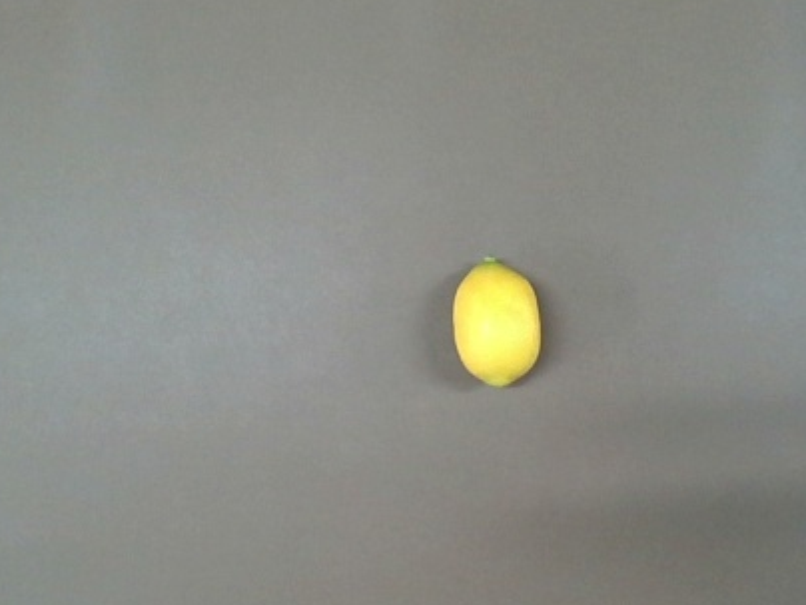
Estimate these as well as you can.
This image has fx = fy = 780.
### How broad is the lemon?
approximately 5.8 centimeters

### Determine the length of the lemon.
approximately 8.7 centimeters

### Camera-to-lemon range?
approximately 51.6 centimeters

